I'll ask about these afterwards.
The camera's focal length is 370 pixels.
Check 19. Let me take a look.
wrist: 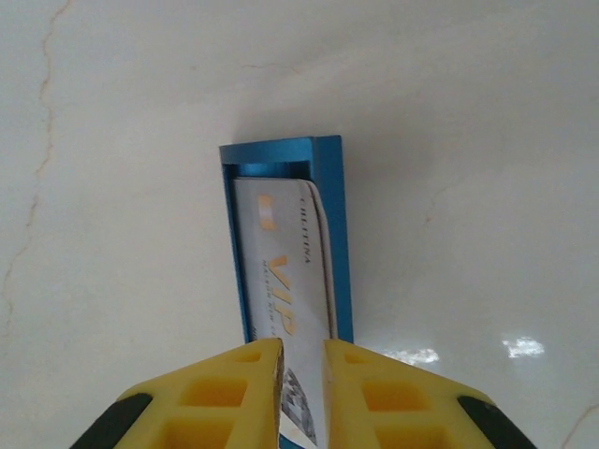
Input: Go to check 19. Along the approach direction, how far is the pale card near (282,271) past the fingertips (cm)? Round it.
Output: 3
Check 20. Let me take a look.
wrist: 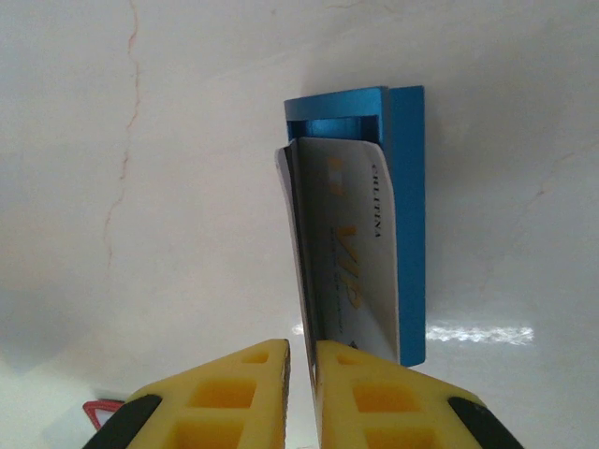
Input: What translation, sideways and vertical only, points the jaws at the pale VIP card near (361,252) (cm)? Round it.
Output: 2 right, 2 up
